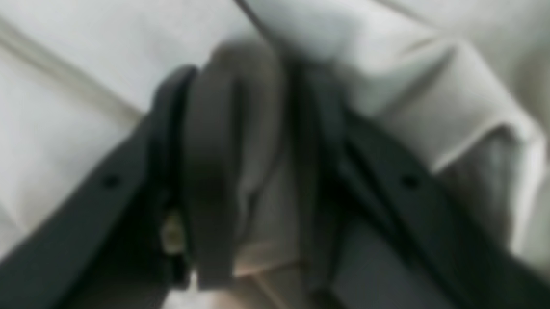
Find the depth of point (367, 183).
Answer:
about 84 mm
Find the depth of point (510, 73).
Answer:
about 99 mm
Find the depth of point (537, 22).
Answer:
about 97 mm
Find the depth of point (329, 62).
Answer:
about 107 mm
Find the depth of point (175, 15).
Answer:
about 116 mm
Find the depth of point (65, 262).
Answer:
about 66 mm
